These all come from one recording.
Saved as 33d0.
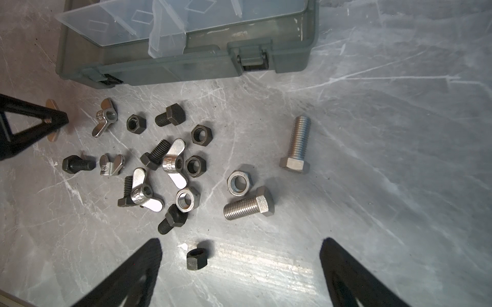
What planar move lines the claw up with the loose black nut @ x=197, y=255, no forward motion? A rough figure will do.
About 4 cm to the left and 8 cm down.

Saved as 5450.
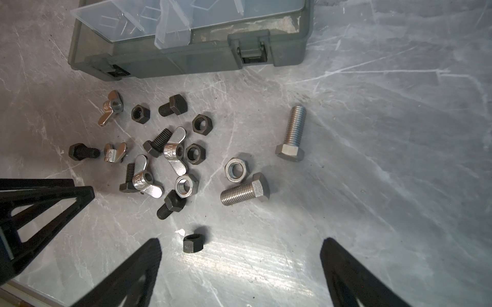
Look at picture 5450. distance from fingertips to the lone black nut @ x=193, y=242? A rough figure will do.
Distance is 10 cm.

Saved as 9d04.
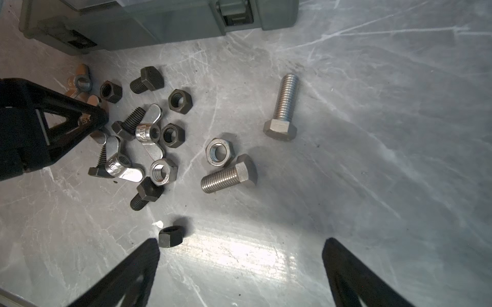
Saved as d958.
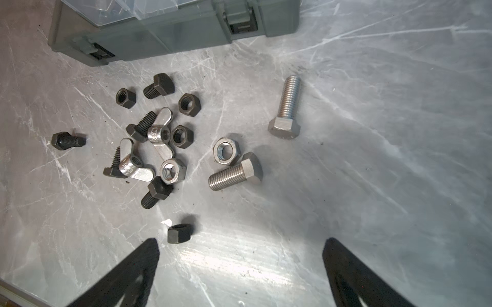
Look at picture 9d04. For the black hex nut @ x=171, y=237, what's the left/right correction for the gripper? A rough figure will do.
6 cm to the left or so.

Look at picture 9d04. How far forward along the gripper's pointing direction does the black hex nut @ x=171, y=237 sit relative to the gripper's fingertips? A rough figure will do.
4 cm in the pointing direction.

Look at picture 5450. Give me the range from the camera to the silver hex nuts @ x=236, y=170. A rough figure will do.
Its depth is about 19 cm.

